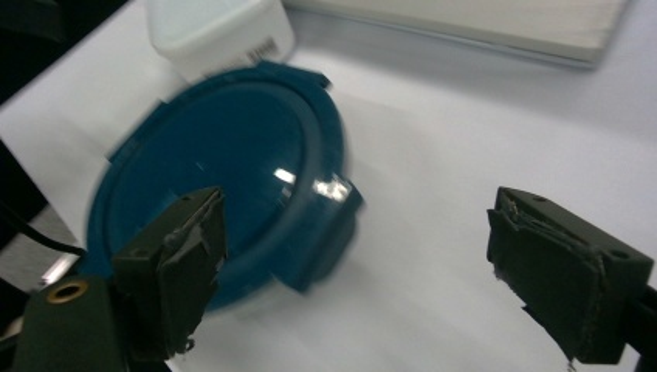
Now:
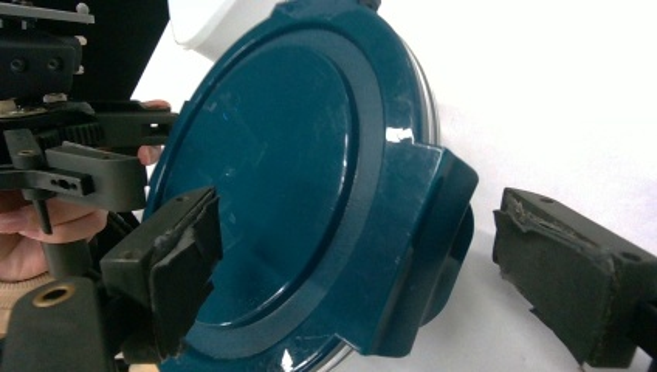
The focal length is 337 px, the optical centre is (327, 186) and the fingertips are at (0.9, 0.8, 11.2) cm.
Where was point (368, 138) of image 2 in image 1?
[310, 167]
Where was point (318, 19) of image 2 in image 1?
[291, 83]
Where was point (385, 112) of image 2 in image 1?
[324, 155]
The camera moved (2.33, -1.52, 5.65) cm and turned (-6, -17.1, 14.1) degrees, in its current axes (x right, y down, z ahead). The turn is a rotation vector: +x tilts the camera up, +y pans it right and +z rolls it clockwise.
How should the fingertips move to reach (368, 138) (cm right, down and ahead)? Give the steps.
In image 1: (310, 167)
Lens distortion: small
Corrected for the turn = (310, 167) rotated by (6, 17.1, -14.1) degrees = (403, 123)
Shift in x = 403 − 368 = 35 px
Pixels from centre = 403 − 327 = 76 px
Depth = (focal length × move right − pixels from centre × move ahead) / shift = (337 × 2.33 − 76 × 5.65) / 35 = (785.21 − 429.4) / 35 = 355.81 / 35 = 10.2 cm
Right of the camera = (x − centre x) × depth / focal length = (368 − 327) × 10.2 / 337 = 1.2 cm
Down from the camera = (y − centre y) × depth / focal length = (138 − 186) × 10.2 / 337 = -1.5 cm
From the fingertips = (right, down, depth) − fingertips = (1.2, -1.5, 10.2) − (0.9, 0.8, 11.2) = (0.3, -2.3, -1.0) cm
Between the fingers? no
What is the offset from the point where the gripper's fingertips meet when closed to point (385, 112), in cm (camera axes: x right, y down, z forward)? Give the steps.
In image 1: (324, 155)
Lens distortion: small
Corrected for the turn = (324, 155) rotated by (6, 17.1, -14.1) degrees = (415, 106)
Shift in x = 415 − 385 = 30 px
Pixels from centre = 415 − 327 = 88 px
Depth = (focal length × move right − pixels from centre × move ahead) / shift = (337 × 2.33 − 88 × 5.65) / 30 = (785.21 − 497.2) / 30 = 288.01 / 30 = 9.6 cm
Right of the camera = (x − centre x) × depth / focal length = (385 − 327) × 9.6 / 337 = 1.7 cm
Down from the camera = (y − centre y) × depth / focal length = (112 − 186) × 9.6 / 337 = -2.1 cm
From the fingertips = (right, down, depth) − fingertips = (1.7, -2.1, 9.6) − (0.9, 0.8, 11.2) = (0.8, -2.9, -1.6) cm
Between the fingers? no
